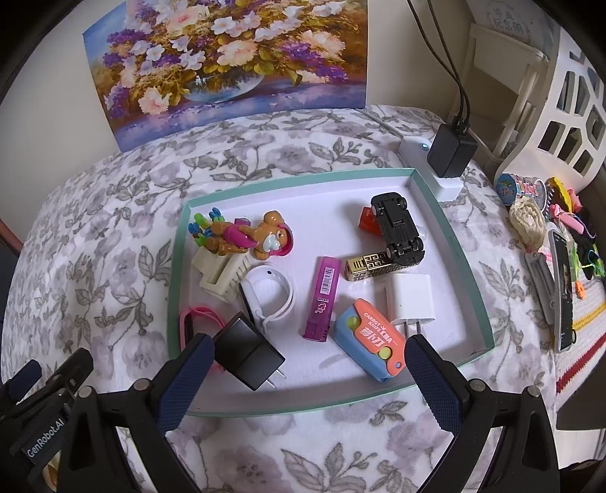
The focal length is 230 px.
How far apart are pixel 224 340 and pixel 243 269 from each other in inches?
3.01

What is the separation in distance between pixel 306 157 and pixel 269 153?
0.058 metres

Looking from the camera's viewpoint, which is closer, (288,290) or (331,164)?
(288,290)

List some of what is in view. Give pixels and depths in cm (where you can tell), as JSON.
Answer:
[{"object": "white lattice basket", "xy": [567, 113]}, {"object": "purple stick", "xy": [324, 297], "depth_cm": 20.4}, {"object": "flower painting", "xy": [227, 64]}, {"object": "black charger", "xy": [249, 350], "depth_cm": 16.0}, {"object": "black toy car", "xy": [398, 228], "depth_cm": 20.0}, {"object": "black plug adapter", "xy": [451, 151], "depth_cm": 21.1}]

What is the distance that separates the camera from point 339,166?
30.1 centimetres

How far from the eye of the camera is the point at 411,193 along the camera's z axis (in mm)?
272

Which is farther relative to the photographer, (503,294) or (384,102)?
(384,102)

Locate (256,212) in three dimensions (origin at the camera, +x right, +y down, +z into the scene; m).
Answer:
(-0.059, -0.064, 0.265)

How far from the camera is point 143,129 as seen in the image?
365 millimetres

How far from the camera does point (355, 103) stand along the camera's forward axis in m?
0.377

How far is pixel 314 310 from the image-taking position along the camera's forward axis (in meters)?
0.200

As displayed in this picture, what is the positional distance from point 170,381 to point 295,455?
0.154 meters

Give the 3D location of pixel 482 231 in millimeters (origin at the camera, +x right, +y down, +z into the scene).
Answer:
(237, -48, 247)

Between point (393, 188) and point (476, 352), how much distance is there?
0.722ft

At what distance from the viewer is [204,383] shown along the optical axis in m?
0.181

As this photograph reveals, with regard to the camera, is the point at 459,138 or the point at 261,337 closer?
the point at 261,337

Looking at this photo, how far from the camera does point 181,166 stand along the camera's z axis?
0.311 meters

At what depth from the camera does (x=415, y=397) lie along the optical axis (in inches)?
6.69
